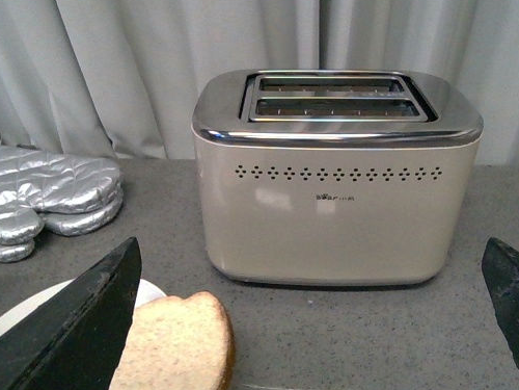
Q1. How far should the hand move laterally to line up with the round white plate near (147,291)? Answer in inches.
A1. 5.0 in left

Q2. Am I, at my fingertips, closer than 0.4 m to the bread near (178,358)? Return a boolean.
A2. true

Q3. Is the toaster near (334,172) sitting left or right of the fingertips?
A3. right

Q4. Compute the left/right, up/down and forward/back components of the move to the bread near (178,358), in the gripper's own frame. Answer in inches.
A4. 2.8 in left, 7.6 in down and 3.9 in forward

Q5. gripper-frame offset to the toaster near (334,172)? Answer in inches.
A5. 1.7 in right, 4.2 in down and 8.0 in forward

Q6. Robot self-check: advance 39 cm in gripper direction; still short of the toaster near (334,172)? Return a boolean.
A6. false

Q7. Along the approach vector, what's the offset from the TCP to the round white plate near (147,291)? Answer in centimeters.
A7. about 20.8 cm

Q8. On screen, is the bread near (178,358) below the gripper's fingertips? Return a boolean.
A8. true

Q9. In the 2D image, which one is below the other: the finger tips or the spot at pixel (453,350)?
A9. the spot at pixel (453,350)

